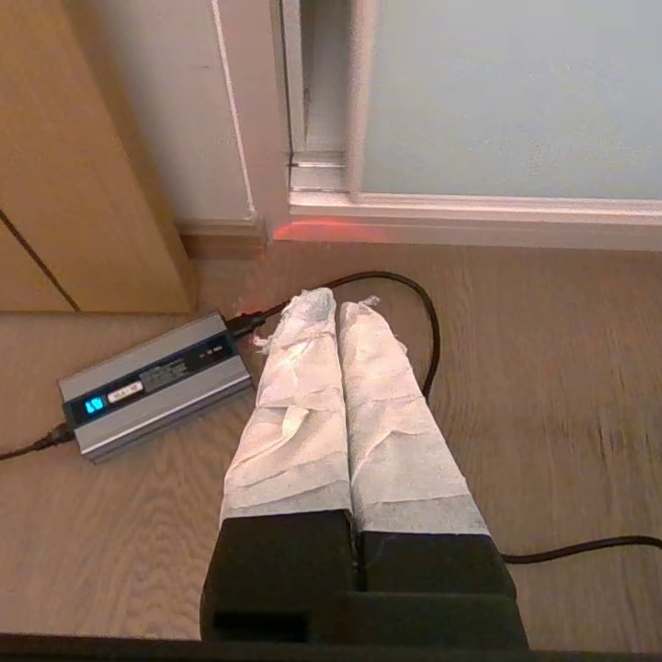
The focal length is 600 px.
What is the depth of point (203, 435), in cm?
77.3
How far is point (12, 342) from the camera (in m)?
0.85
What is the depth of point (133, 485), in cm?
75.4
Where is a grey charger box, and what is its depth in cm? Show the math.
Position in the image: (159, 382)
Edge pixels: (70, 425), (237, 351)
Size in the image = √((237 − 70)² + (425 − 351)²) = 183 px
Physical size ≈ 22.4 cm
Depth = focal length × physical size ÷ size in the image = 600 × 22.4 ÷ 183 = 73.4 cm
